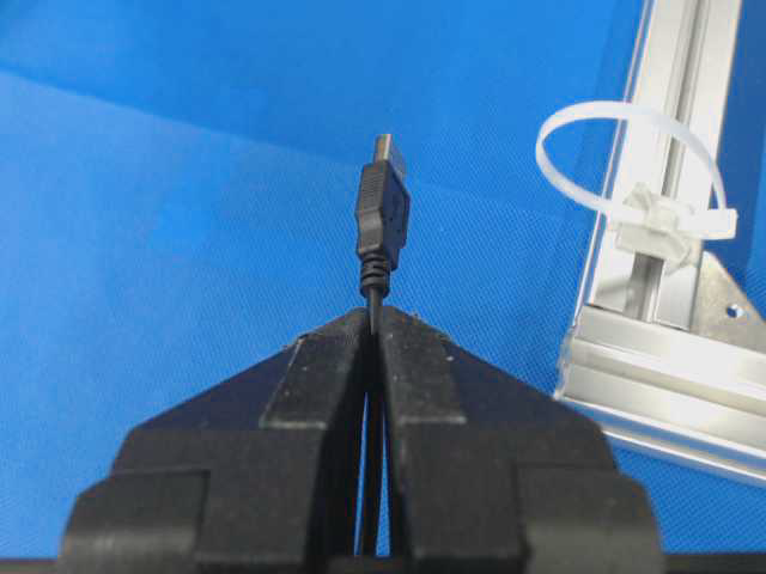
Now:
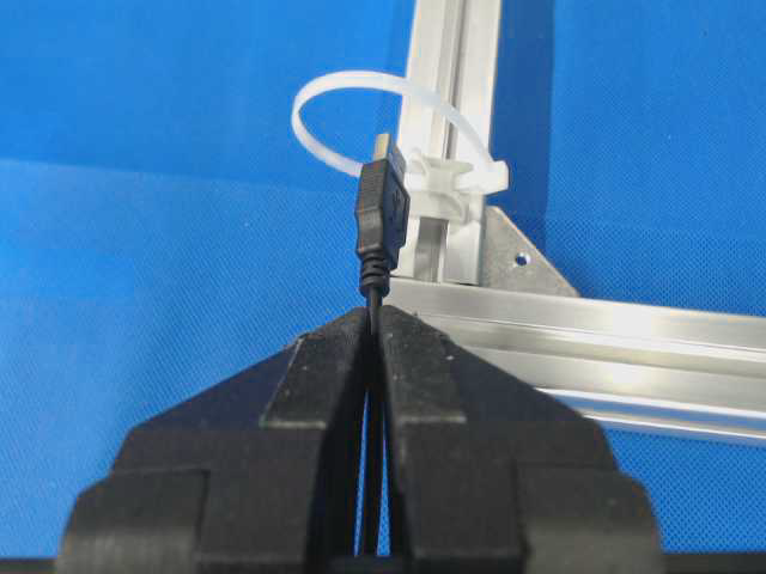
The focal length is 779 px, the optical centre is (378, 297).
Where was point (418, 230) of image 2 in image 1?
[631, 265]
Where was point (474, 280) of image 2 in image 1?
[684, 325]
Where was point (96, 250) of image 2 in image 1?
[292, 232]
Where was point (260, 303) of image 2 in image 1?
[448, 310]
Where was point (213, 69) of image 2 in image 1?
[421, 68]
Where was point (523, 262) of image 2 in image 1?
[734, 314]
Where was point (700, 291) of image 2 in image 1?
out of view
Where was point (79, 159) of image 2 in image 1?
[283, 139]
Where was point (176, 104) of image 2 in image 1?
[382, 98]
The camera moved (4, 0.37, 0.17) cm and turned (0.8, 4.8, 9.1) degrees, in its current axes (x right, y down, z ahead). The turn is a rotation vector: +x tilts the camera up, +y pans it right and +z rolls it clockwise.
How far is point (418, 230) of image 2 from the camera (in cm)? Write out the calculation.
Match in image 1: (631, 265)
Lens distortion: small
Corrected for the turn = (631, 265) rotated by (-0.8, -4.8, -9.1) degrees = (554, 243)
Shift in x = 554 − 418 = 136 px
Pixels from centre = 554 − 378 = 176 px
Depth = (focal length × move right − pixels from centre × move ahead) / shift = (779 × 4 − 176 × 0.17) / 136 = (3116 − 29.92) / 136 = 3086.08 / 136 = 22.7 cm
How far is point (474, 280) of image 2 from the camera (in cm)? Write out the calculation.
Match in image 1: (684, 325)
Lens distortion: small
Corrected for the turn = (684, 325) rotated by (-0.8, -4.8, -9.1) degrees = (613, 293)
Shift in x = 613 − 474 = 139 px
Pixels from centre = 613 − 378 = 235 px
Depth = (focal length × move right − pixels from centre × move ahead) / shift = (779 × 4 − 235 × 0.17) / 139 = (3116 − 39.95) / 139 = 3076.05 / 139 = 22.1 cm
